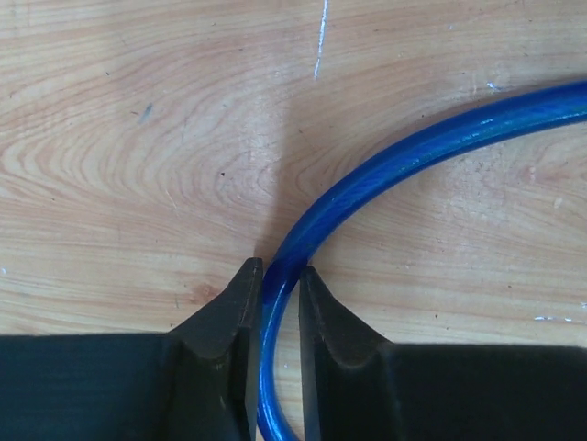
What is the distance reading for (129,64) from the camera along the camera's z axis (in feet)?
0.428

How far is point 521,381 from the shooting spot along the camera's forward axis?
0.107 feet

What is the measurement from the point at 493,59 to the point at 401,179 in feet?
0.143

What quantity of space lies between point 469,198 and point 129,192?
4.78 inches

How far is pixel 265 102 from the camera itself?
0.426ft

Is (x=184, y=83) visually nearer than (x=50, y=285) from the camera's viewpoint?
Yes

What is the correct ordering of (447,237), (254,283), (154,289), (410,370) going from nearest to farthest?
(410,370), (254,283), (447,237), (154,289)

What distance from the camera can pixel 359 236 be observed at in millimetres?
144

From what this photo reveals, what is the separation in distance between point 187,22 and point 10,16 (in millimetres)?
62

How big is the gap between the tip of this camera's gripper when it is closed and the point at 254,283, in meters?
0.032

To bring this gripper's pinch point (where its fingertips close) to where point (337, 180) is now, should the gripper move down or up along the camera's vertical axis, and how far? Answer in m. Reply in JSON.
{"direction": "up", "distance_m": 0.034}

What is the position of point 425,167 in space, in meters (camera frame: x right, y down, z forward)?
(0.042, -0.017, 0.127)

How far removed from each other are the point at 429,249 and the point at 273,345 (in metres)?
0.069

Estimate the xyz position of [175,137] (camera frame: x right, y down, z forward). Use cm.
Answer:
(-4.1, -2.9, 13.8)

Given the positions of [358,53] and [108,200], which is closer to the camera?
[358,53]

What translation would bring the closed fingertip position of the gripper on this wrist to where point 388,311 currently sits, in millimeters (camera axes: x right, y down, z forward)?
(41, 15, 5)

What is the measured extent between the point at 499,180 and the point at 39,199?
0.557 ft

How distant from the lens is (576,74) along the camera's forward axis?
0.117m

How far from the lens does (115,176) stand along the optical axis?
146mm

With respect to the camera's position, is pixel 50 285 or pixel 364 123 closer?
pixel 364 123

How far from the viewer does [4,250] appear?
0.541ft

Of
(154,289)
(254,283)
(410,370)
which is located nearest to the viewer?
(410,370)

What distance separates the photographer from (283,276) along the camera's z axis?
141mm

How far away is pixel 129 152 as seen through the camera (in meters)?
0.142

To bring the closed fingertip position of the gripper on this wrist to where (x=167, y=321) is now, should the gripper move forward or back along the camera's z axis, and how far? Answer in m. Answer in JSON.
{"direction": "forward", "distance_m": 0.019}

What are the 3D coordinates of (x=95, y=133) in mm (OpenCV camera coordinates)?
(-71, -31, 141)
